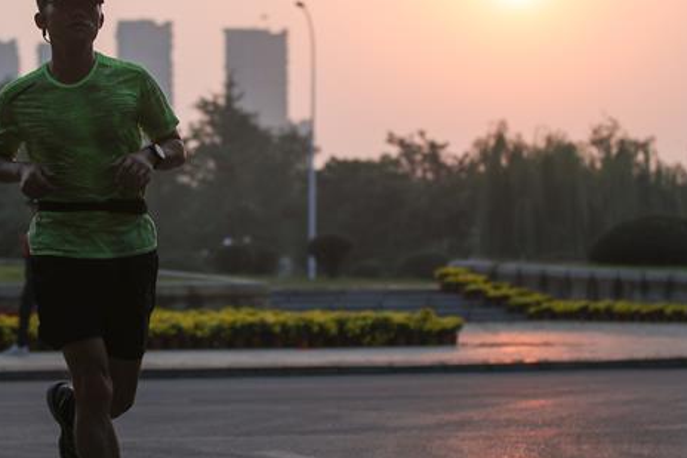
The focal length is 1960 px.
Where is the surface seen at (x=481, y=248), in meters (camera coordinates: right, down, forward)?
(3.91, 0.54, 55.77)

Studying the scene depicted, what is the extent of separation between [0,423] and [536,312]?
72.7ft

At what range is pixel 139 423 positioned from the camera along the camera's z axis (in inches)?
543

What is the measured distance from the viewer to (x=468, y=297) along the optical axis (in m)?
38.4

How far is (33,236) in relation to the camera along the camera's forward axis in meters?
6.92

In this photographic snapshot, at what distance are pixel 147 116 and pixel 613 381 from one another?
12.4m

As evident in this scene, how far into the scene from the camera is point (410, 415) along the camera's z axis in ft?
47.1

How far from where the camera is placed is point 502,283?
4006 centimetres

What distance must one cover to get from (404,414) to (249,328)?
33.2ft

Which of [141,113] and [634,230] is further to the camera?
[634,230]

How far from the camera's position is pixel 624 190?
57.1 meters

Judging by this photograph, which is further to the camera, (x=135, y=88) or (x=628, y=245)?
(x=628, y=245)

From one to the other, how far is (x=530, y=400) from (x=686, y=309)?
1788cm

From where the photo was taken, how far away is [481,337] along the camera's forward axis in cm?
2784

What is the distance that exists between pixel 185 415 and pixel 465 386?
4.23m

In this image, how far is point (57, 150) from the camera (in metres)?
6.95

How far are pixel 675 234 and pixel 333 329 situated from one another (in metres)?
17.7

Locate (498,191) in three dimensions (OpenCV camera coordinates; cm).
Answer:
(436, -105, 5551)

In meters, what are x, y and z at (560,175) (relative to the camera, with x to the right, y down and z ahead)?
(6.12, -1.51, 55.67)

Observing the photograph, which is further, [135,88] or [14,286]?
[14,286]

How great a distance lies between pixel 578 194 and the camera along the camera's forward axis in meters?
55.8

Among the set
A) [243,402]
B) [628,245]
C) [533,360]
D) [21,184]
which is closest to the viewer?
[21,184]

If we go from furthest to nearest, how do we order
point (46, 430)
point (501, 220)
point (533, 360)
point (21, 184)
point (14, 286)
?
point (501, 220) → point (14, 286) → point (533, 360) → point (46, 430) → point (21, 184)
